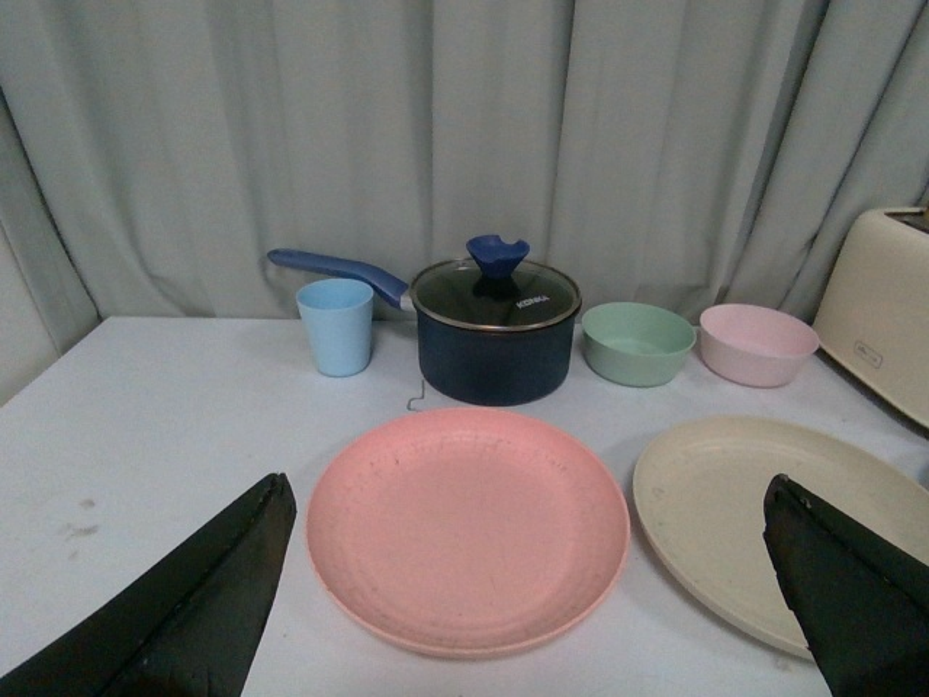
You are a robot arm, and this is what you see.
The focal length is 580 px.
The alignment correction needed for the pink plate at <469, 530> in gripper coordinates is 0.004 meters left and 0.258 meters down.
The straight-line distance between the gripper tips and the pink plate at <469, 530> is 0.347 meters.
